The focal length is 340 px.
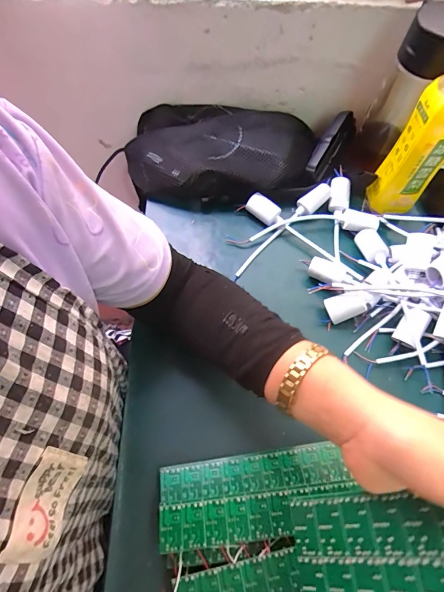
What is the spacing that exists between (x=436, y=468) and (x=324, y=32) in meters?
0.486

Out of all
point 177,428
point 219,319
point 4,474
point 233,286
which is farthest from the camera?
point 177,428

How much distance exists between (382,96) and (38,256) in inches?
18.61

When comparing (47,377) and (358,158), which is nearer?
(47,377)

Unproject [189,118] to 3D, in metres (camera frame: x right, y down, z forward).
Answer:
(-0.048, -0.259, 0.496)

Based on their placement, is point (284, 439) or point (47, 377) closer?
point (47, 377)

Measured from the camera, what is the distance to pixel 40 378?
0.206 metres

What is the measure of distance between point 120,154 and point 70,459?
0.476 meters

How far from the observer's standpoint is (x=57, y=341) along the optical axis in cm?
21.6

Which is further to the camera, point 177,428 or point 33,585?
point 177,428

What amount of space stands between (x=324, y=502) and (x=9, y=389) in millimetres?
231

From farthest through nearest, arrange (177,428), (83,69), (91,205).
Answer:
(83,69) > (177,428) > (91,205)

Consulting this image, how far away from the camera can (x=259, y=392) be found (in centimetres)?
29.4

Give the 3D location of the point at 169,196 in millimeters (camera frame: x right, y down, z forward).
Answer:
(-76, -145, 496)

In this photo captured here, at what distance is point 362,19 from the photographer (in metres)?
0.405

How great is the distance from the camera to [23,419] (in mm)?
198

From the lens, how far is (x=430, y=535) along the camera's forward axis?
0.209 metres

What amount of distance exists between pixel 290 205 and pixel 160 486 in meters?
0.394

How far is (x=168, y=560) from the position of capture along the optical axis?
31.1 centimetres

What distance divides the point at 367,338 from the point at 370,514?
8.96 inches

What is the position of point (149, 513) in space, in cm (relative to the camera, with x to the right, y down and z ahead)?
(-7.2, 21.7, 33.9)

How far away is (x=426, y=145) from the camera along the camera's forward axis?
1.248 ft

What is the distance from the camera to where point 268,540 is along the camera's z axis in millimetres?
308
